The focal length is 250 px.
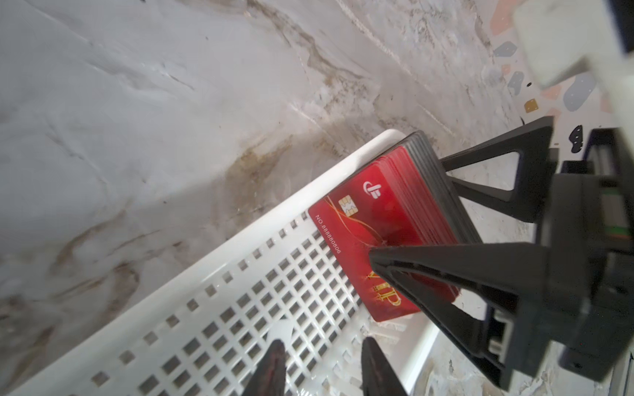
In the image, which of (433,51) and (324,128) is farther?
(433,51)

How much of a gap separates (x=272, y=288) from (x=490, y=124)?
0.379 metres

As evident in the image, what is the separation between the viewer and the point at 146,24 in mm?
144

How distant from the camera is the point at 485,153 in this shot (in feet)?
0.536

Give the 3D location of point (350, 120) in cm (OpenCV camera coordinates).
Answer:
(2.8, -5.8, 20.5)

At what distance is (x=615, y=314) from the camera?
0.247ft

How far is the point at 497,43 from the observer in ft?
1.608

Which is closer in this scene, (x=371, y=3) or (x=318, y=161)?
(x=318, y=161)

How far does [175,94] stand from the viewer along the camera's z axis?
0.140m

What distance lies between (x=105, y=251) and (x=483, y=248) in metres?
0.155

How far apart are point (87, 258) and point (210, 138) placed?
75 millimetres

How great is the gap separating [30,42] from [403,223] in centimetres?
18.9

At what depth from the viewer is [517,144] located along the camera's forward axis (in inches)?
5.98

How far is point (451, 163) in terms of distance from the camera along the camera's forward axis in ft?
0.585

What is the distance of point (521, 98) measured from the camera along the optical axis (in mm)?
474

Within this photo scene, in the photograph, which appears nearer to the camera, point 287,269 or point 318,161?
point 287,269

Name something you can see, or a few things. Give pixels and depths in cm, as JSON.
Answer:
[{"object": "white perforated basket", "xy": [203, 326], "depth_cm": 11.5}]

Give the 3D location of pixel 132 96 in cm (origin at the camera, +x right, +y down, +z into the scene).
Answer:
(-9.2, -4.7, 12.9)
